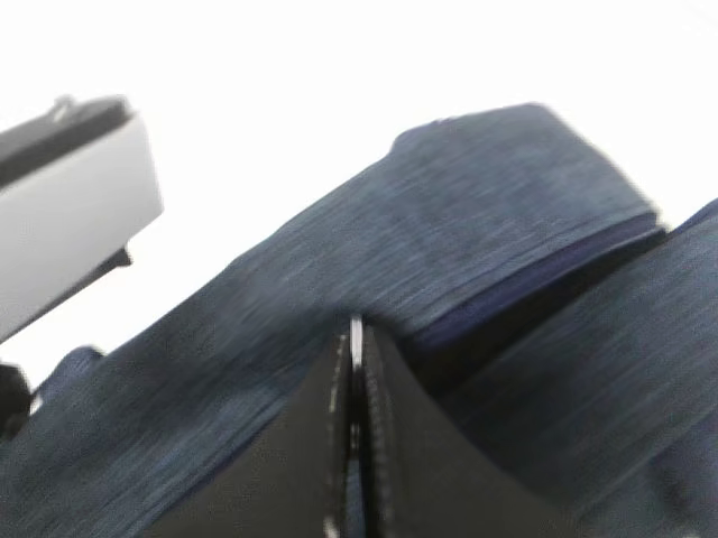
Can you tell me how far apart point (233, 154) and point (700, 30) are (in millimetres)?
356

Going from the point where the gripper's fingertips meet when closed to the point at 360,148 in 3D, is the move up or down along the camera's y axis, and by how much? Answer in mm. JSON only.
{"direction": "up", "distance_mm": 99}

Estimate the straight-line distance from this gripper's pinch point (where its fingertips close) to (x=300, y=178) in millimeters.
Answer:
291

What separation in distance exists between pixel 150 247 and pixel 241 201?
0.07m

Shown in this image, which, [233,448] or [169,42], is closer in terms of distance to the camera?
[233,448]

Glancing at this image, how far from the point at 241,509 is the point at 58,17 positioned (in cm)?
60.8

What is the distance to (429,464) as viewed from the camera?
0.233 ft

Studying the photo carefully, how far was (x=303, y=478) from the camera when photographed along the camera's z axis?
6.8 cm

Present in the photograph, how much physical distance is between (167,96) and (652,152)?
37.0 cm

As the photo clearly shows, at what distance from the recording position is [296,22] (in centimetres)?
47.9

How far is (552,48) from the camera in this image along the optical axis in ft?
1.38

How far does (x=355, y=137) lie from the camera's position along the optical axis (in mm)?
409

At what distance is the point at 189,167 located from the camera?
420 millimetres

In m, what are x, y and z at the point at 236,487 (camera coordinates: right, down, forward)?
(-0.015, 0.029, 0.066)

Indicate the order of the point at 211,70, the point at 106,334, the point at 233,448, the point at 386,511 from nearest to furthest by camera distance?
the point at 386,511 < the point at 233,448 < the point at 106,334 < the point at 211,70

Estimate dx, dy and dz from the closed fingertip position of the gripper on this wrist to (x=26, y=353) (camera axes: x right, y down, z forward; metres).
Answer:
(-0.218, 0.043, 0.241)

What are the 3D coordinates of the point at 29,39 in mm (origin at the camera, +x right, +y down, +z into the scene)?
(-316, -199, 527)

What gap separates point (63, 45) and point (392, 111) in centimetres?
32.7

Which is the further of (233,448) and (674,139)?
(674,139)

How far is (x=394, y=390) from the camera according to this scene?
90 mm

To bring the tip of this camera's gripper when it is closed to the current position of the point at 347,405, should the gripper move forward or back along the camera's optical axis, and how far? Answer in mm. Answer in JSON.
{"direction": "back", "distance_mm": 27}

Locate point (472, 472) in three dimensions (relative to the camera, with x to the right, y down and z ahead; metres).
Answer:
(0.014, 0.028, 0.069)

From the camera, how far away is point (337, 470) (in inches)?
2.81

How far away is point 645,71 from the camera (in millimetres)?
395

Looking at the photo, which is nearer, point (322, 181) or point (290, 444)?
point (290, 444)

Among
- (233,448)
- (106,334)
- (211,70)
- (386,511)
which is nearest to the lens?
(386,511)

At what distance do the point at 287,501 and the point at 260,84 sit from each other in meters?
0.43
